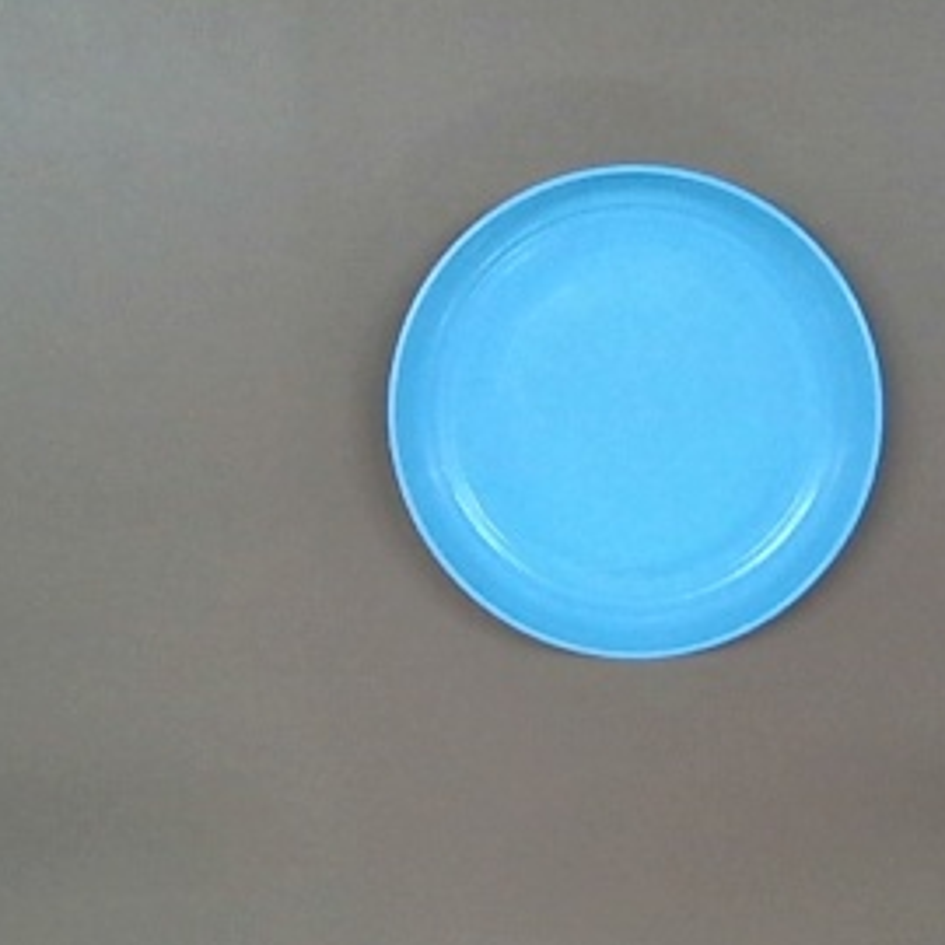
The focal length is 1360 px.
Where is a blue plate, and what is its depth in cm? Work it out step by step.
Position in the image: (635, 369)
Endpoints: (390, 411), (880, 411)
Size in pixels = 880 - 390 = 490 px
Real size ≈ 19.7 cm
Depth = focal length · real size / size in pixels = 1360 · 19.7 / 490 = 54.7 cm
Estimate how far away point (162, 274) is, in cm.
55.4
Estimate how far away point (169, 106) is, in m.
0.54
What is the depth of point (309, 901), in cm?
61.5
